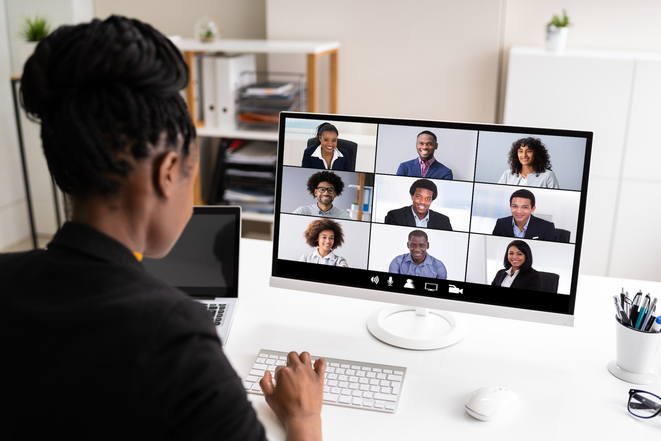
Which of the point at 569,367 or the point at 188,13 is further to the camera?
the point at 188,13

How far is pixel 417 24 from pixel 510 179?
5.55ft

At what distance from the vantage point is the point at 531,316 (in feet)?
3.63

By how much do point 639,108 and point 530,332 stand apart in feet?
4.88

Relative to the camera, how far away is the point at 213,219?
1.30 metres

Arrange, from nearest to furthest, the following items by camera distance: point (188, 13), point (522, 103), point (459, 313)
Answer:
point (459, 313) → point (522, 103) → point (188, 13)

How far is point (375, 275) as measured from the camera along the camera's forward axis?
118cm

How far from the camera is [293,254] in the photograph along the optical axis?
1.23 m

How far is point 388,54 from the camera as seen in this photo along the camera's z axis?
2.63m

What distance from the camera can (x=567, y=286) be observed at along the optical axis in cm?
109

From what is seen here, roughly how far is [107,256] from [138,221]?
0.06 metres

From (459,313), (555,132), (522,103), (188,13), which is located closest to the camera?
(555,132)

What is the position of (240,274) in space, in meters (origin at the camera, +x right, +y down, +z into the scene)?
(-0.25, 0.15, 1.51)

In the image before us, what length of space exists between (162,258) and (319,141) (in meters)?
0.46

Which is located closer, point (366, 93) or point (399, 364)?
point (399, 364)

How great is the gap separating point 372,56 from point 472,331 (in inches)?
69.0

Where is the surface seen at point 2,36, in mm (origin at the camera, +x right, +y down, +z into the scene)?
(-1783, -998, 3021)

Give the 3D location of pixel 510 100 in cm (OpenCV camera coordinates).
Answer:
(77, -51, 238)

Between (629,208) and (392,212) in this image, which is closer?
(392,212)

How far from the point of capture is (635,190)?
2.38m

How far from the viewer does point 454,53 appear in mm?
2557

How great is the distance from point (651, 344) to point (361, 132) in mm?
693

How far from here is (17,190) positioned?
3.26 meters
